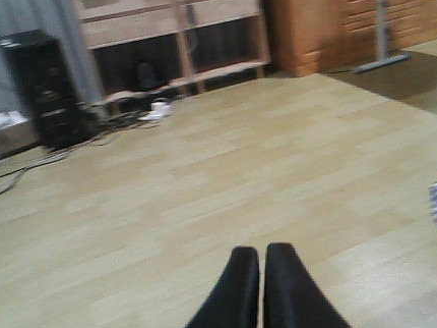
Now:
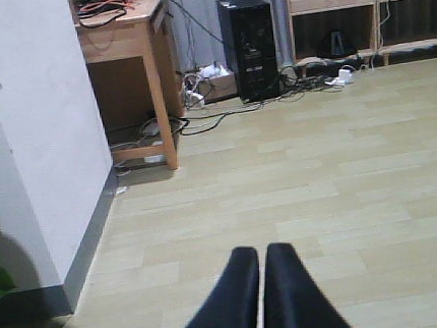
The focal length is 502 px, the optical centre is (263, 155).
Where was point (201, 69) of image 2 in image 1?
out of view
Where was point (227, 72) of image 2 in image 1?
[21, 119]
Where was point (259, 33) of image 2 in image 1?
[52, 72]
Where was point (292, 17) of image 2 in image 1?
[91, 51]
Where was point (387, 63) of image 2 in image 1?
[202, 91]
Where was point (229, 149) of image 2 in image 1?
[29, 214]
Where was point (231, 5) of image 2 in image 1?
[12, 43]
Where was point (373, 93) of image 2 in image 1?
[191, 124]
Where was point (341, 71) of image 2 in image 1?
[154, 105]
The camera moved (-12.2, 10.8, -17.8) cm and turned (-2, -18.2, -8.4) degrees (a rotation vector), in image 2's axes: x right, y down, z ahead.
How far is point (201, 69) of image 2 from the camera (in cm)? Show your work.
Match in image 1: out of view, so can't triangulate
Depth ≈ 339.0 cm
